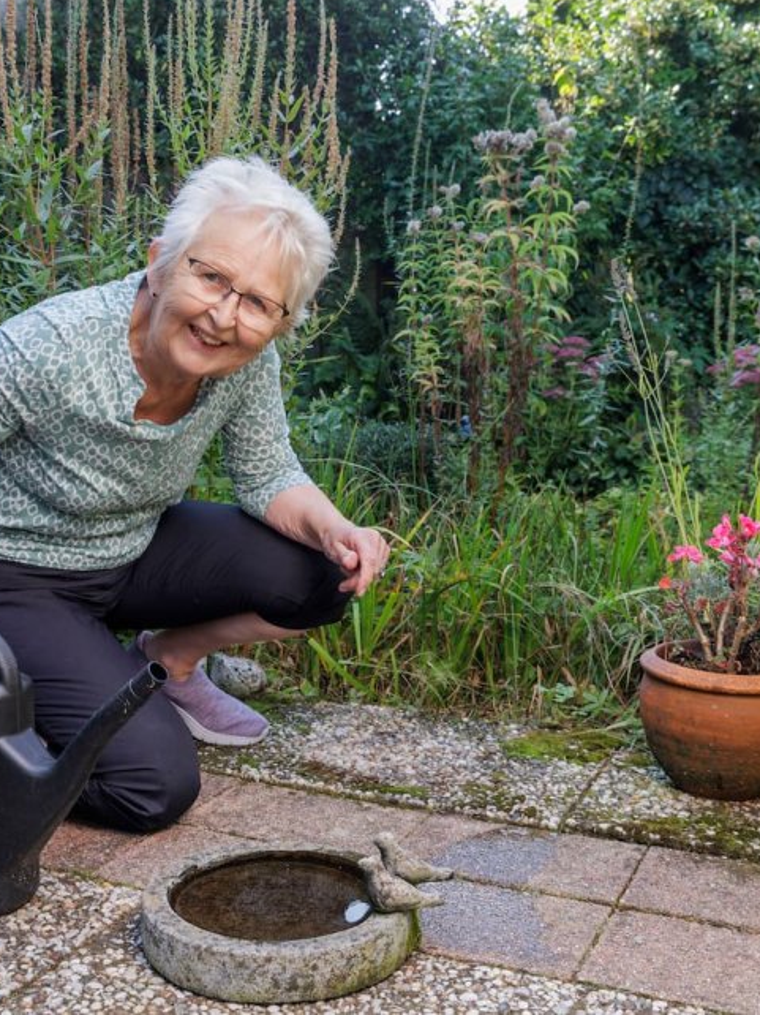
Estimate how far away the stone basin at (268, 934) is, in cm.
186.4
